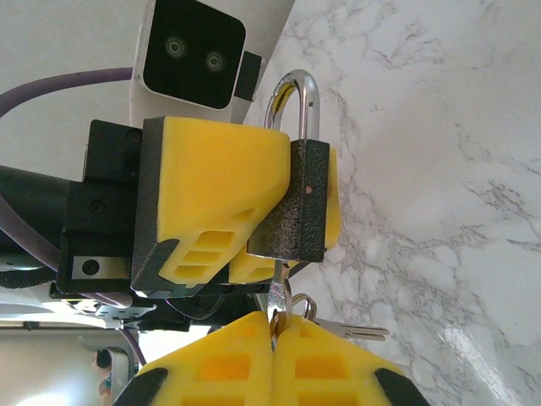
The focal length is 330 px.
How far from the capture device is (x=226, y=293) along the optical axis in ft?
0.47

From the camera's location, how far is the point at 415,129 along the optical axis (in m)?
0.25

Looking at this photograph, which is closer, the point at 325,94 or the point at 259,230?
the point at 259,230

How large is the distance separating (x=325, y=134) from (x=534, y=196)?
20.4cm

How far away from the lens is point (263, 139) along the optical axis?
0.08 meters

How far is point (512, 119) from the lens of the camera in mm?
193

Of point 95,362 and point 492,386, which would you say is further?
point 95,362

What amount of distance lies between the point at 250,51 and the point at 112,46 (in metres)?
0.21

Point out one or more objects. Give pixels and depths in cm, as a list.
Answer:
- silver key (278, 292): 9.2 cm
- dark grey metal padlock (301, 203): 7.4 cm

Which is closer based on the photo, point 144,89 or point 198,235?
point 198,235

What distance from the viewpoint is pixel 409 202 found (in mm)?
244

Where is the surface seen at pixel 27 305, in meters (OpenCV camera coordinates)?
(-0.174, 0.072, 0.236)

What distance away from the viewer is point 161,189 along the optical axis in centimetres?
8.4

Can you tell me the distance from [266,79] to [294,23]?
0.283 feet

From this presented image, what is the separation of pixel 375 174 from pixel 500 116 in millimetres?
98

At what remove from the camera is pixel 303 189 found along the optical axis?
0.07 m

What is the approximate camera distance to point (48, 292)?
0.24 m

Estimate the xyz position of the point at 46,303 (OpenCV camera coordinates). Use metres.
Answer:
(-0.162, 0.071, 0.239)
